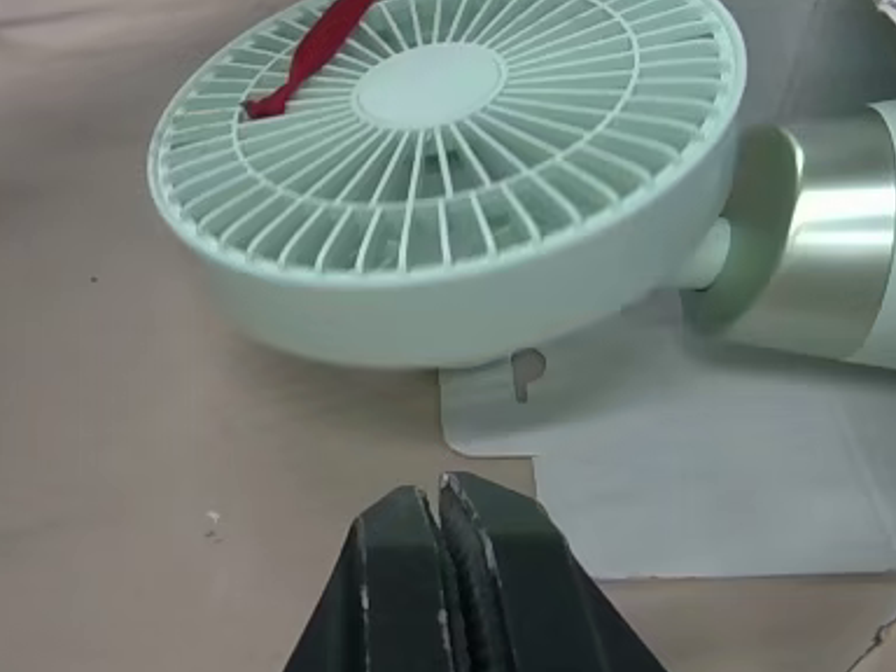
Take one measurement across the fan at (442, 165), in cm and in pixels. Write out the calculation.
Physical size ≈ 12.2 cm
Edge pixels: (188, 244), (745, 71)
Size in the image = √((745 - 188)² + (244 - 71)²) = 583 px
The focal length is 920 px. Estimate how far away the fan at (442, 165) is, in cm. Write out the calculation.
Distance = focal length · physical size / size in the image = 920 · 12.2 / 583 = 19.3 cm
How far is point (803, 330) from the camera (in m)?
0.213
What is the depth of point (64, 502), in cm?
23.8
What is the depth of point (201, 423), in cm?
25.3
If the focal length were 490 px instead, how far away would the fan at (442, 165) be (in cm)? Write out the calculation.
Distance = focal length · physical size / size in the image = 490 · 12.2 / 583 = 10.3 cm
